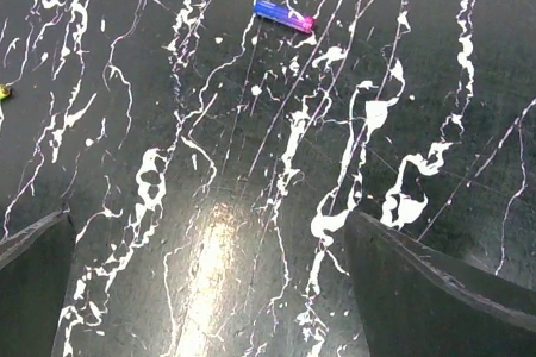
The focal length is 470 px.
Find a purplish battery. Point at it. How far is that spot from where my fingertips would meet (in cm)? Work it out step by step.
Where the fingertips would meet: pixel (209, 226), depth ≈ 14.9 cm
Purplish battery: pixel (284, 14), depth ≈ 31.1 cm
Ahead = object depth - fingertip depth = 31.1 - 14.9 = 16.2 cm
Right of the fingertips ≈ 4.7 cm
Down from the fingertips ≈ -12.0 cm
Total distance = √(ahead² + right² + down²) = √(16.2² + 4.7² + (-12.0)²) = 20.7 cm
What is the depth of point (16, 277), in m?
0.11
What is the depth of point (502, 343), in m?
0.07
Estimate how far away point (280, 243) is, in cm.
29.9
